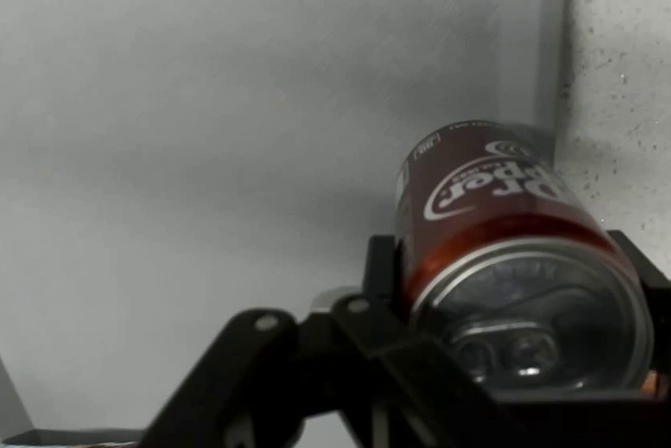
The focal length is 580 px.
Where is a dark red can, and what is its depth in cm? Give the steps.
Pixel: (520, 278)
Edge pixels: (401, 258), (621, 252)
Size in pixels = √((621 − 401)² + (258 − 252)²) = 220 px
Actual size ≈ 5.1 cm
Depth = focal length × actual size / size in pixels = 580 × 5.1 / 220 = 13.4 cm
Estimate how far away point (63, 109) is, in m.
0.247
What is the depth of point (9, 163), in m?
0.260
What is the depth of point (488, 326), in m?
0.133
